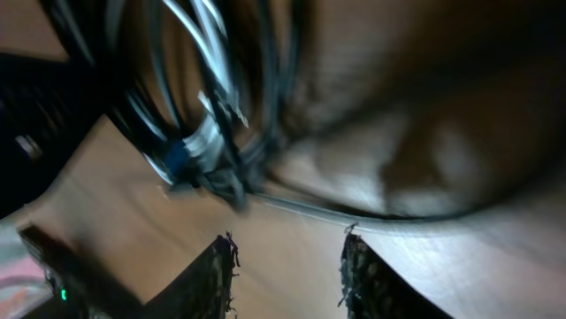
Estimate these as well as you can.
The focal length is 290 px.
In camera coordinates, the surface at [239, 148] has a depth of five inches.
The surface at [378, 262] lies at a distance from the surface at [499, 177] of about two inches.
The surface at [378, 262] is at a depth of three inches.
